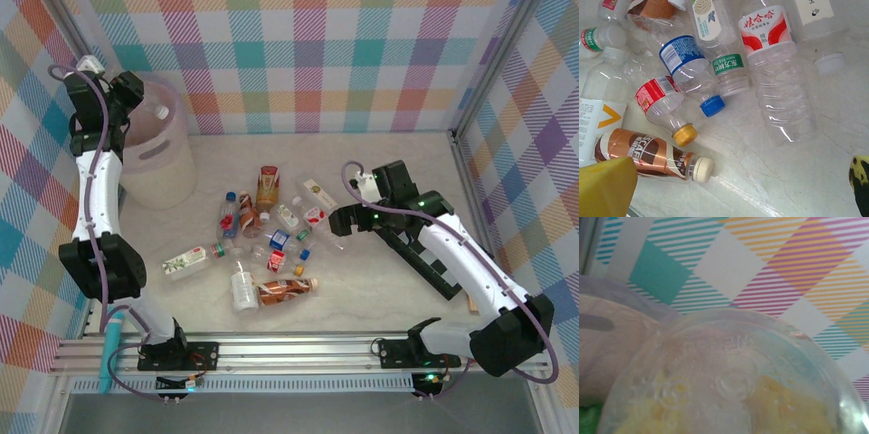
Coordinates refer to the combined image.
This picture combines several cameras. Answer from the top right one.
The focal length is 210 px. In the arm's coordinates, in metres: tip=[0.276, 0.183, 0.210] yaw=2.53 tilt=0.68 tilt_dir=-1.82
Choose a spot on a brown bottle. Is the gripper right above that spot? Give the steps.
Brown bottle: pixel (644, 151)
Spot straight below the gripper: (783, 138)
Offset right in the image ≈ -0.180 m
Offset up in the image ≈ -0.017 m
Image right, in the arm's axes = (cos(yaw), sin(yaw)) = (cos(2.53), sin(2.53)) = (-0.819, 0.574)
Image up, in the arm's axes = (-sin(yaw), cos(yaw)) = (-0.574, -0.819)
Move = offset right · image right + offset up · image up = -0.180 · (-0.819, 0.574) + (-0.017) · (-0.574, -0.819) = (0.157, -0.089) m
Target = tip + move = (0.276, 0.183) + (0.157, -0.089) = (0.433, 0.094) m
Distance to move = √(0.157² + (-0.089)²) = 0.180 m
Lined up (within 0.02 m)? 0.180 ≥ 0.02, so no
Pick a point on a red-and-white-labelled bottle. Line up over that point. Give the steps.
Red-and-white-labelled bottle: pixel (766, 32)
Spot straight below the gripper: (783, 138)
Offset right in the image ≈ -0.008 m
Offset up in the image ≈ 0.120 m
Image right, in the arm's axes = (cos(yaw), sin(yaw)) = (cos(2.53), sin(2.53)) = (-0.819, 0.574)
Image up, in the arm's axes = (-sin(yaw), cos(yaw)) = (-0.574, -0.819)
Move = offset right · image right + offset up · image up = -0.008 · (-0.819, 0.574) + 0.120 · (-0.574, -0.819) = (-0.062, -0.103) m
Target = tip + move = (0.276, 0.183) + (-0.062, -0.103) = (0.214, 0.080) m
Distance to move = √((-0.062)² + (-0.103)²) = 0.120 m
Lined up before the move (within 0.02 m)? 0.120 ≥ 0.02, so no
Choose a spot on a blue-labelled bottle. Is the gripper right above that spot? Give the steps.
Blue-labelled bottle: pixel (684, 59)
Spot straight below the gripper: (783, 138)
Offset right in the image ≈ -0.118 m
Offset up in the image ≈ 0.103 m
Image right, in the arm's axes = (cos(yaw), sin(yaw)) = (cos(2.53), sin(2.53)) = (-0.819, 0.574)
Image up, in the arm's axes = (-sin(yaw), cos(yaw)) = (-0.574, -0.819)
Move = offset right · image right + offset up · image up = -0.118 · (-0.819, 0.574) + 0.103 · (-0.574, -0.819) = (0.038, -0.152) m
Target = tip + move = (0.276, 0.183) + (0.038, -0.152) = (0.314, 0.031) m
Distance to move = √(0.038² + (-0.152)²) = 0.157 m
Lined up (within 0.02 m)? 0.157 ≥ 0.02, so no
